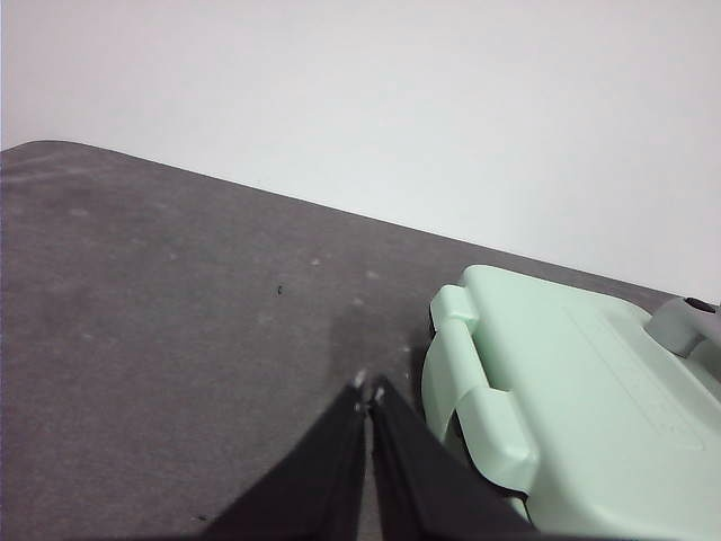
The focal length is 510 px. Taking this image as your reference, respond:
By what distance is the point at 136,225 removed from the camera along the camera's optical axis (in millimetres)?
520

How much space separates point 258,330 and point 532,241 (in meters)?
0.50

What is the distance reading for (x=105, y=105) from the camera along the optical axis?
2.206 ft

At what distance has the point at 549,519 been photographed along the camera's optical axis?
0.23 meters

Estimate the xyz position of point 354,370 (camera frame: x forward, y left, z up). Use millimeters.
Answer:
(395, 11, -77)

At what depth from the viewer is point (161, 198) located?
0.60m

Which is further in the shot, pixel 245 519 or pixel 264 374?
pixel 264 374

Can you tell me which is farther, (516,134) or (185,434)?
(516,134)

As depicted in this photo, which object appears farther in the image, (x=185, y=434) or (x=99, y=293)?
(x=99, y=293)

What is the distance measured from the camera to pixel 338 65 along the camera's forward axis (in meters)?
0.66

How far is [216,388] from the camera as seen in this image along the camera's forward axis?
0.34m

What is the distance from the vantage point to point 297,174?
2.356 feet

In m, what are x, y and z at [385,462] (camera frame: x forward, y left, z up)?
(0.097, -0.003, -0.036)

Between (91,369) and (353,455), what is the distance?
0.29 m

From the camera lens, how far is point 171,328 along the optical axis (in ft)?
1.25

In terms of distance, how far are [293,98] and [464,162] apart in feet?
0.82

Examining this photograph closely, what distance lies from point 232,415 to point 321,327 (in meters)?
0.13
